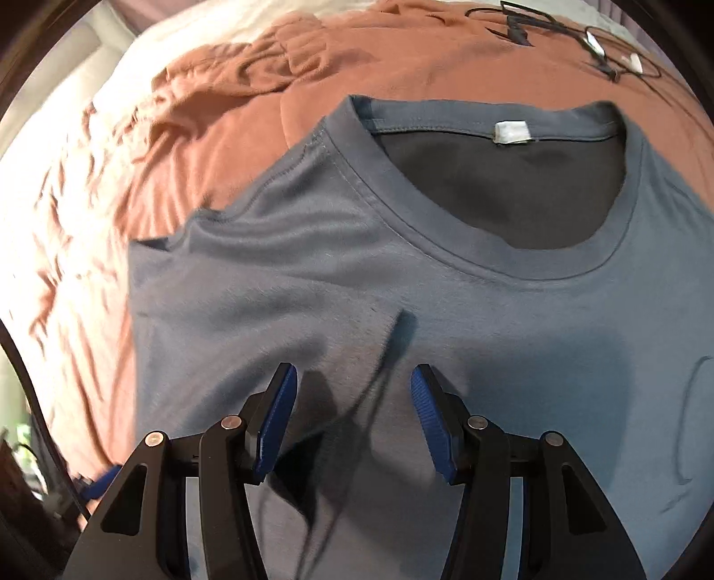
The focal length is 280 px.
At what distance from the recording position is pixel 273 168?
0.510ft

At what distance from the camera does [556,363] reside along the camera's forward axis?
109 millimetres

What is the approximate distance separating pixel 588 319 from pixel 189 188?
0.888 ft

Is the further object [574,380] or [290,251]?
[290,251]

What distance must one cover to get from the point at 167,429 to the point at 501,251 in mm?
209

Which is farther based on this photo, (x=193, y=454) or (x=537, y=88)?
(x=537, y=88)

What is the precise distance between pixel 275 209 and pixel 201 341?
0.087 metres

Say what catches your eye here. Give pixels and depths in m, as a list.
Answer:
- grey-blue T-shirt (446, 312): 0.127 m

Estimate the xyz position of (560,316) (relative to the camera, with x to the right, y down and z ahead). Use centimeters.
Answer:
(9.6, 0.7, 11.2)

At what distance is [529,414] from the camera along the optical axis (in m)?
0.106

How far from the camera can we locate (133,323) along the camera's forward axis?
0.547 ft

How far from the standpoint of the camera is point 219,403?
0.419 ft

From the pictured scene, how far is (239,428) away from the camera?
7.5 cm

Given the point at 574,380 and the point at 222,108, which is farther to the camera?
the point at 222,108

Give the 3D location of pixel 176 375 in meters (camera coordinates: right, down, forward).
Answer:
(-0.111, 0.045, 0.147)

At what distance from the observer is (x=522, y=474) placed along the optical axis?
6.5 cm

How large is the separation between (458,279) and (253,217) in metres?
0.118

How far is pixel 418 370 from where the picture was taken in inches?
4.45
